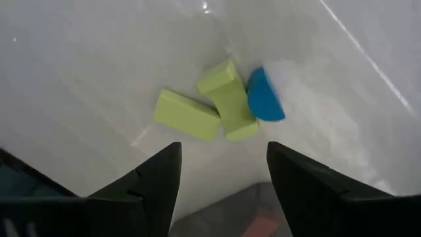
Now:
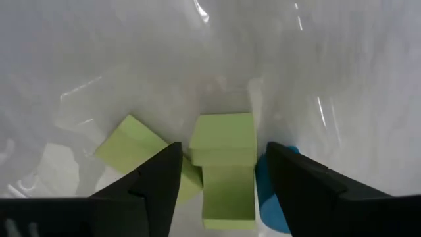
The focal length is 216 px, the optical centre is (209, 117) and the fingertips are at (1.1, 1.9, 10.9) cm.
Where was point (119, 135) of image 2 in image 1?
[162, 101]
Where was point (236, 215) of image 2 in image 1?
[244, 123]
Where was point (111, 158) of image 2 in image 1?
[166, 119]
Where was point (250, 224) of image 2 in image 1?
[255, 125]
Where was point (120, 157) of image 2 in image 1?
[171, 117]
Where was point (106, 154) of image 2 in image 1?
[161, 117]
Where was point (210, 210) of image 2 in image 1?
[228, 127]
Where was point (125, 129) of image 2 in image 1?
[164, 96]
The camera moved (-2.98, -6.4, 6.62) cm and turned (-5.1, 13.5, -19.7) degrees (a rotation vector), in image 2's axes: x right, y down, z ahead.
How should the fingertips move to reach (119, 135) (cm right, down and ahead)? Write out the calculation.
Same point in image 1: (162, 101)
Lens distortion: small
Without the rotation = (162, 101) rotated by (5.1, -13.5, 19.7) degrees = (117, 54)
Shift in y = 54 - 135 = -81 px
Pixels from centre = 54 - 117 = -63 px
Depth = (focal length * move down - pixels from centre * move ahead) / shift = (216 * (-6.4) - (-63) * 6.62) / (-81) = (-1382.4 - (-417.06)) / (-81) = -965.34 / (-81) = 11.9 cm
Right of the camera = (x - centre x) * depth / focal length = (119 - 209) * 11.9 / 216 = -5.0 cm
Down from the camera = (y - centre y) * depth / focal length = (135 - 117) * 11.9 / 216 = 1.0 cm
Offset = (right, down, depth) - fingertips = (-5.0, 1.0, 11.9) - (1.1, 1.9, 10.9) = (-6.1, -0.9, 1.0) cm
Between the fingers? no
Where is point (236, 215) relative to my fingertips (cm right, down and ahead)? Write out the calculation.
Same point in image 1: (244, 123)
Lens distortion: small
Without the rotation = (244, 123) rotated by (5.1, -13.5, 19.7) degrees = (193, 107)
Shift in y = 107 - 215 = -108 px
Pixels from centre = 107 - 117 = -10 px
Depth = (focal length * move down - pixels from centre * move ahead) / shift = (216 * (-6.4) - (-10) * 6.62) / (-108) = (-1382.4 - (-66.2)) / (-108) = -1316.2 / (-108) = 12.2 cm
Right of the camera = (x - centre x) * depth / focal length = (236 - 209) * 12.2 / 216 = 1.5 cm
Down from the camera = (y - centre y) * depth / focal length = (215 - 117) * 12.2 / 216 = 5.5 cm
Offset = (right, down, depth) - fingertips = (1.5, 5.5, 12.2) - (1.1, 1.9, 10.9) = (0.4, 3.6, 1.3) cm
Between the fingers? no
